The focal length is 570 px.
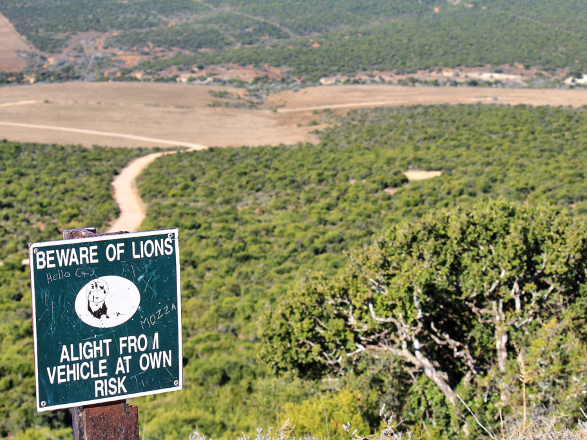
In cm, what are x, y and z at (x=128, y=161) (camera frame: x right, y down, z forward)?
(-1079, -384, 3753)

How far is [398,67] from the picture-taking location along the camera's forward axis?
7655 centimetres

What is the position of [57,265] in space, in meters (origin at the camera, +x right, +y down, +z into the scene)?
(-1.04, 0.20, 2.55)

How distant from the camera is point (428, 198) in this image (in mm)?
23867

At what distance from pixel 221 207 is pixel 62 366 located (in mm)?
24466

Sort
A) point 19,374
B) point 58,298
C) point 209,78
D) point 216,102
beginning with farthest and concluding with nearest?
point 209,78, point 216,102, point 19,374, point 58,298

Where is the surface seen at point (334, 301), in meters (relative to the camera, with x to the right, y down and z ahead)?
(0.70, 1.38, 9.66)

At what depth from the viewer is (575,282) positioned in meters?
9.52

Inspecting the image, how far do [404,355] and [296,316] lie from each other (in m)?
1.91

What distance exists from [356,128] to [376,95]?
17443 mm

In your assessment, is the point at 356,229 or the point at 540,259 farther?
the point at 356,229

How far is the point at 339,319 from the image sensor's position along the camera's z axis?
9429 millimetres

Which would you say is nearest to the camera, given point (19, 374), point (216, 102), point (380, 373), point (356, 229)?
point (380, 373)

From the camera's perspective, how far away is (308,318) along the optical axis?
31.3 ft

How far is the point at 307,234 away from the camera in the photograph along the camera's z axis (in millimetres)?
21431

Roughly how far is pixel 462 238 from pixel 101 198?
21.5m

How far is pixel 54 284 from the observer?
254cm

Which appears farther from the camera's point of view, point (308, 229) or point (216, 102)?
point (216, 102)

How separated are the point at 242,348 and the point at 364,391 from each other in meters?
5.30

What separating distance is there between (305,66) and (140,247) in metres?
80.0

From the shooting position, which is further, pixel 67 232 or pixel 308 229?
pixel 308 229

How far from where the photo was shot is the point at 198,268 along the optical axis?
19209 mm

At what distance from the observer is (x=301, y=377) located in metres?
9.78
